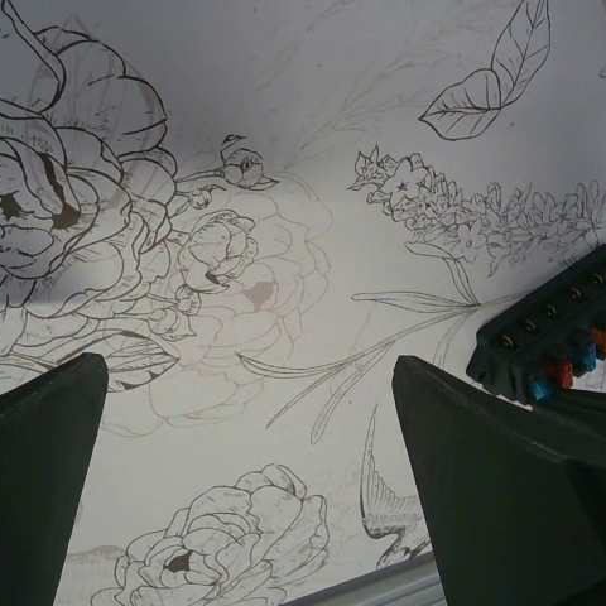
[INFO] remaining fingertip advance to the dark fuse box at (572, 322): 0.074m
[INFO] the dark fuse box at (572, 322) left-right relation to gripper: right
